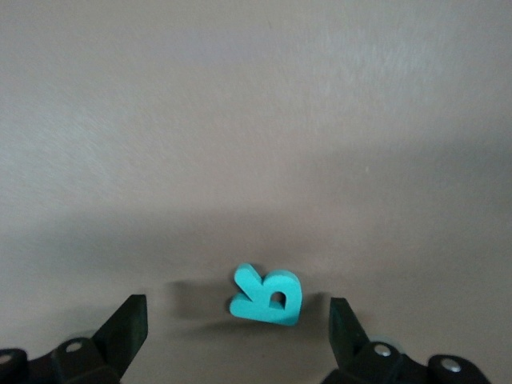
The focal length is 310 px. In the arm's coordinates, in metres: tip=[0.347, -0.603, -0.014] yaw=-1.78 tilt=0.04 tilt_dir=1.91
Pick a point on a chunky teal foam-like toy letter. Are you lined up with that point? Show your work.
Chunky teal foam-like toy letter: pixel (254, 304)
Going straight down, the gripper lands at: (239, 312)
Gap right in the image ≈ 0.010 m
Gap up in the image ≈ 0.012 m
Image right, in the arm's axes = (cos(yaw), sin(yaw)) = (cos(-1.78), sin(-1.78)) = (-0.208, -0.978)
Image up, in the arm's axes = (-sin(yaw), cos(yaw)) = (0.978, -0.208)
Move = gap right × image right + gap up × image up = 0.010 × (-0.208, -0.978) + 0.012 × (0.978, -0.208) = (0.010, -0.012) m
New position = tip + move = (0.347, -0.603) + (0.010, -0.012) = (0.357, -0.615) m
Distance to move = √(0.010² + (-0.012)²) = 0.016 m
Lined up (within 0.02 m)? 0.016 < 0.02, so yes
